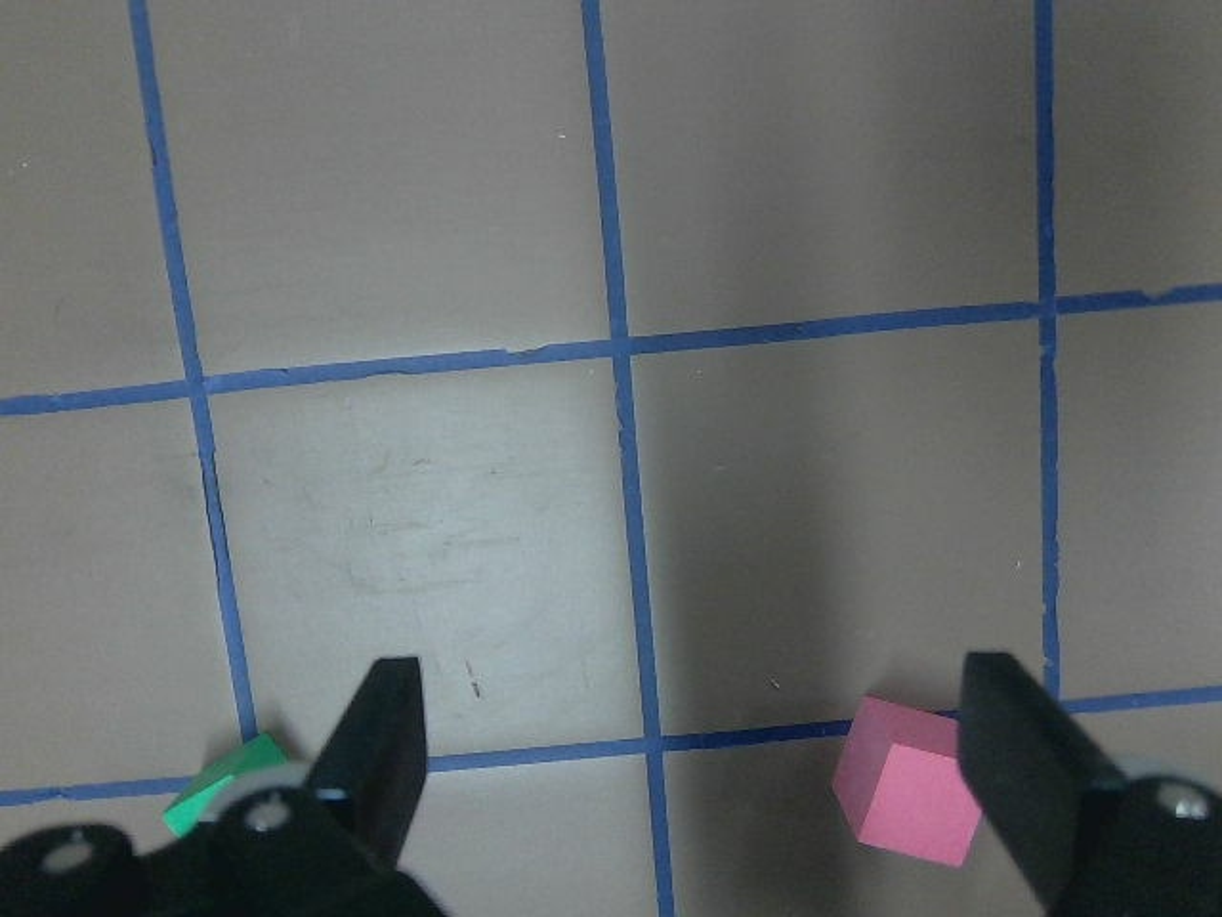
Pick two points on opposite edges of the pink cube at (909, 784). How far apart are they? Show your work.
Physical span: about 8.0 cm
Endpoints: (893, 849), (929, 712)
Span in the image = sqrt((929 - 893)^2 + (849 - 712)^2) = 142 px
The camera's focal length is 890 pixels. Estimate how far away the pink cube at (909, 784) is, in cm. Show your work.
Depth = focal length * physical span / span in the image = 890 * 8.0 / 142 = 50.1 cm
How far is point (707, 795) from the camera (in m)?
0.55
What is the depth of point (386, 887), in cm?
8.0
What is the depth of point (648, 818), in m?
0.55
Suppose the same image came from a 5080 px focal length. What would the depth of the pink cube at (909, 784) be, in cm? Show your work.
Depth = focal length * physical span / span in the image = 5080 * 8.0 / 142 = 286.2 cm
